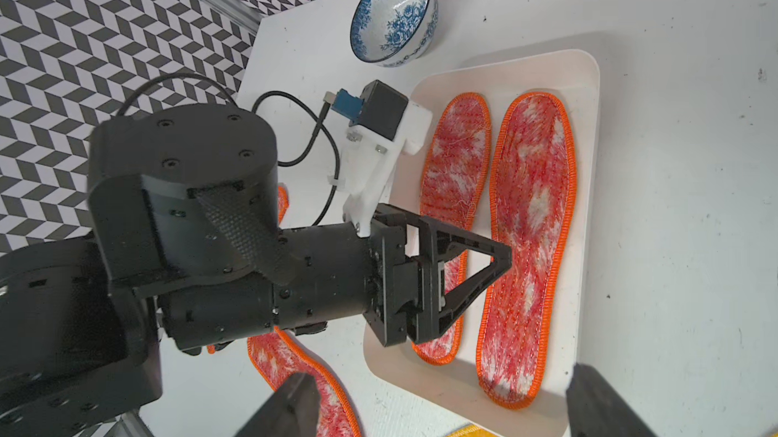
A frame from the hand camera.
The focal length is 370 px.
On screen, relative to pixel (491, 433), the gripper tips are higher.
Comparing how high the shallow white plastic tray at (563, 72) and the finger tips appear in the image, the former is higher.
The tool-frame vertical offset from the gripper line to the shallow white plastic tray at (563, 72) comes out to 1.7 centimetres up.
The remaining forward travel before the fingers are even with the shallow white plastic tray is 25.4 centimetres.
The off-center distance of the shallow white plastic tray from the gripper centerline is 12.4 centimetres to the right.
